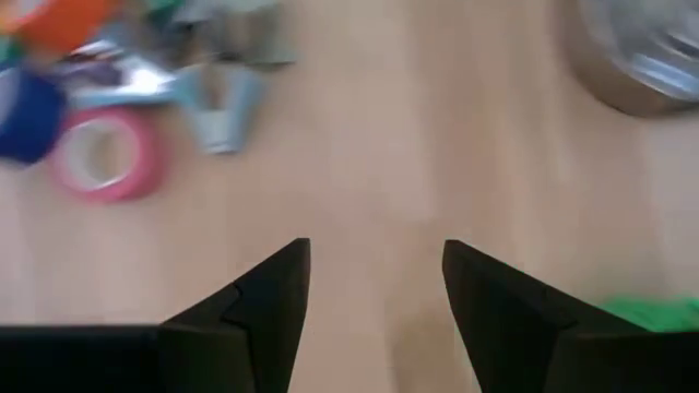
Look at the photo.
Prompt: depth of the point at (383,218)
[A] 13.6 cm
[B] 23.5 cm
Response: B

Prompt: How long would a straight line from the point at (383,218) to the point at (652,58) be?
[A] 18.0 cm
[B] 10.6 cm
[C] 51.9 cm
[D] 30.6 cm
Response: A

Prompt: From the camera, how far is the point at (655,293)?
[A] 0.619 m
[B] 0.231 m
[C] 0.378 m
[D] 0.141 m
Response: B

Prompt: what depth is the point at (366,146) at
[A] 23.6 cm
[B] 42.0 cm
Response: A

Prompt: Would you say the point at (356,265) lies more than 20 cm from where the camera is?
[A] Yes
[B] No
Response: A

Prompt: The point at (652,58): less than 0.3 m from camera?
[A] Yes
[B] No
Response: A

